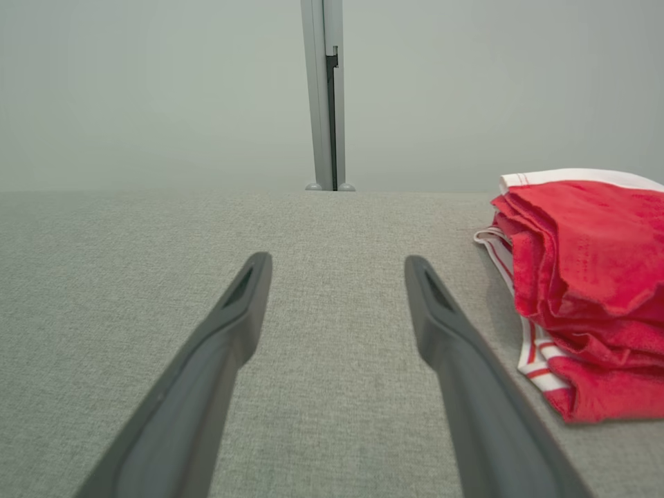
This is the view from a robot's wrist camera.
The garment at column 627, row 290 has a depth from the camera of 6.9 inches.
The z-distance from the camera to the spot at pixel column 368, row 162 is 27.1 inches.
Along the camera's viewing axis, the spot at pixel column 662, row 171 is 23.6 inches out.
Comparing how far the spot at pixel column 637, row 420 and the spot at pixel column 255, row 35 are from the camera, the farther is the spot at pixel column 255, row 35.
